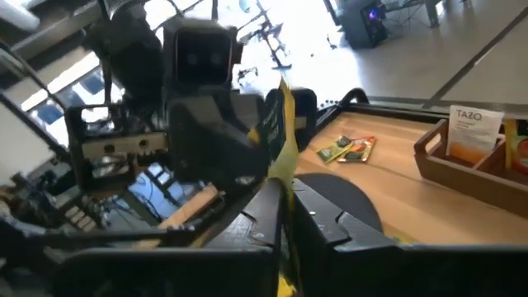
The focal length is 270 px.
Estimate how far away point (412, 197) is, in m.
0.412
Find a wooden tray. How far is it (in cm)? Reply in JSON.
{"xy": [496, 185], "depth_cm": 31.9}
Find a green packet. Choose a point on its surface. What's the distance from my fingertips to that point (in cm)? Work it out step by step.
Where the fingertips would meet: pixel (288, 192), depth ~ 10.9 cm
Green packet: pixel (328, 153), depth ~ 61.4 cm
Forward = object depth - fingertip depth = 61.4 - 10.9 = 50.5 cm
Right of the fingertips ~ 14.1 cm
Down from the fingertips ~ -0.4 cm
Distance = sqrt(forward**2 + right**2 + down**2) = sqrt(50.5**2 + 14.1**2 + (-0.4)**2) = 52.4 cm
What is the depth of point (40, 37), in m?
3.650
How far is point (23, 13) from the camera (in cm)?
296.0
